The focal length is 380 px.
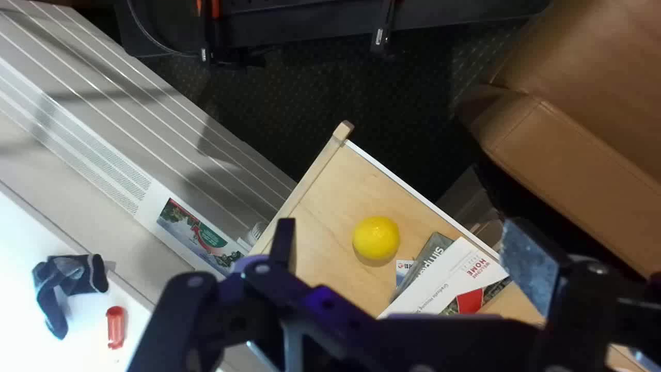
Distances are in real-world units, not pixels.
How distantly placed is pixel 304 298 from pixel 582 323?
0.208 ft

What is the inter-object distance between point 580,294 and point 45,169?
1013mm

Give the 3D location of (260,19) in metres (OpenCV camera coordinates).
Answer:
(-0.104, -0.244, 0.550)

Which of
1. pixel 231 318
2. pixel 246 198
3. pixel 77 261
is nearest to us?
pixel 231 318

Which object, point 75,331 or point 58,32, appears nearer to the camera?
point 75,331

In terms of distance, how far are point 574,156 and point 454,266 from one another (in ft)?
0.765

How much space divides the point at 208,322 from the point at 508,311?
1.891ft

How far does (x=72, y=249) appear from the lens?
0.705 meters

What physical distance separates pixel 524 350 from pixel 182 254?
88.9 cm

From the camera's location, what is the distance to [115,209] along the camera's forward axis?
0.866 meters

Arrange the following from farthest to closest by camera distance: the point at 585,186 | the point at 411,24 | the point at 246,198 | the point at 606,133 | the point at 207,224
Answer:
the point at 246,198, the point at 207,224, the point at 606,133, the point at 585,186, the point at 411,24

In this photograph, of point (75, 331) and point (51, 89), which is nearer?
point (75, 331)

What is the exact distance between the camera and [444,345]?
0.087 m

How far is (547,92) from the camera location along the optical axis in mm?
589

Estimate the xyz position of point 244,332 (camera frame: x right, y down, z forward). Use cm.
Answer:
(-2.7, 4.4, 11.5)

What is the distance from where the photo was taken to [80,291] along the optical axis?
683mm

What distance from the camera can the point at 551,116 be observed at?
1.720 ft

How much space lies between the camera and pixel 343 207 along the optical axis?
2.073 feet

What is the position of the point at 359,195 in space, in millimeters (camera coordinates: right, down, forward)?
(45, 11, 619)

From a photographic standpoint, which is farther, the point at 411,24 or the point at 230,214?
the point at 230,214

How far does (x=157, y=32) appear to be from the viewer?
2.036 ft

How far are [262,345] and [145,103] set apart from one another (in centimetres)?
115.3

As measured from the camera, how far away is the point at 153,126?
1016 mm
